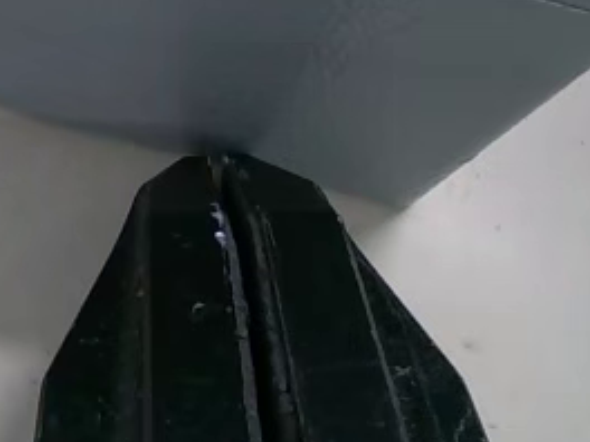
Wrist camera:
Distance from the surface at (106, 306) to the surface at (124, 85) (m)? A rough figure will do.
0.02 m.

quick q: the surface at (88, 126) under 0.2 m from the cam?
Yes.

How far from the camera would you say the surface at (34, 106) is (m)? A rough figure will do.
0.09 m.

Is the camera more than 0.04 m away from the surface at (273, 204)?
Yes.

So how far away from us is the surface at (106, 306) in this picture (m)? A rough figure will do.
0.08 m.

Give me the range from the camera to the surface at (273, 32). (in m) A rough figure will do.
0.07 m.

